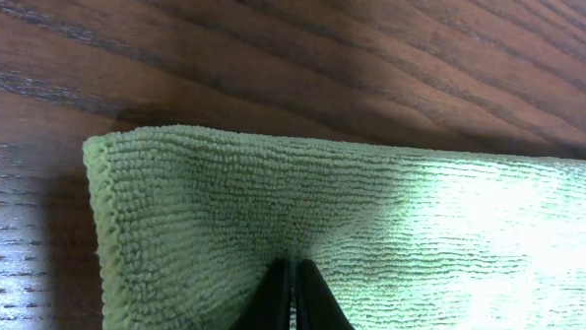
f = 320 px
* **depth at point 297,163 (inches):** 3.4
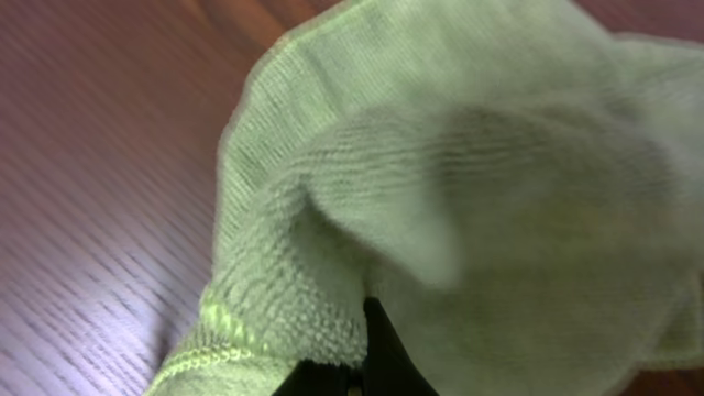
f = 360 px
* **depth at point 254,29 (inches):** 5.6
